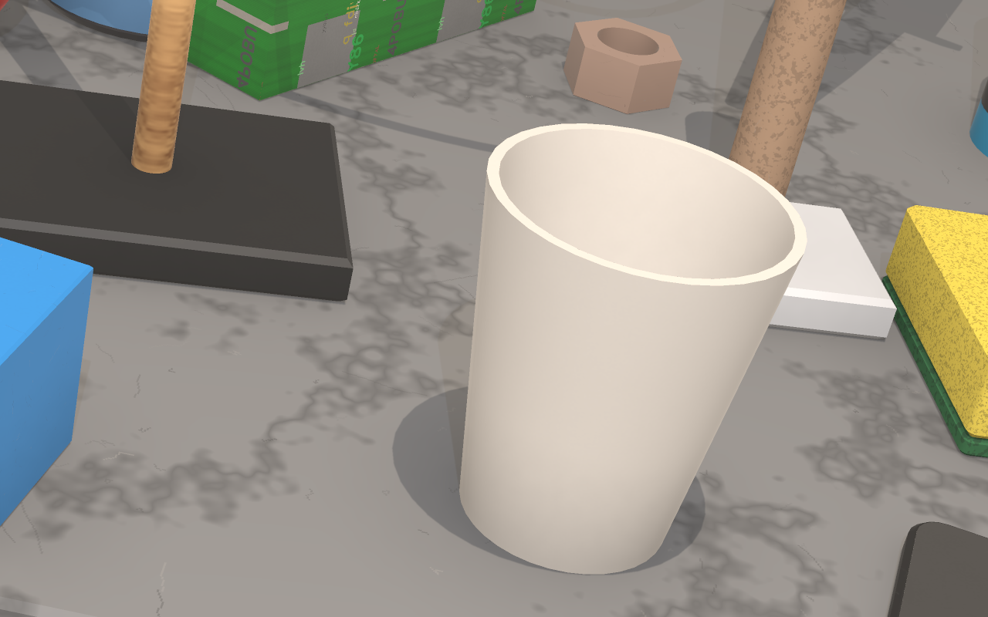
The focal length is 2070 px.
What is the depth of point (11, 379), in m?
0.473
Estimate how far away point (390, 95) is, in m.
0.755
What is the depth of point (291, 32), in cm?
72.4
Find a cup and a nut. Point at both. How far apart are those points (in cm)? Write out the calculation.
Cup: at (608, 340), depth ≈ 48.4 cm
Nut: at (622, 65), depth ≈ 77.6 cm
Difference in the image plane ≈ 10.1 cm
Depth difference = 77.6 - 48.4 = 29.2 cm
Total distance = sqrt(difference in the image plane^2 + depth difference^2) = sqrt(10.1^2 + 29.2^2) = 30.9 cm
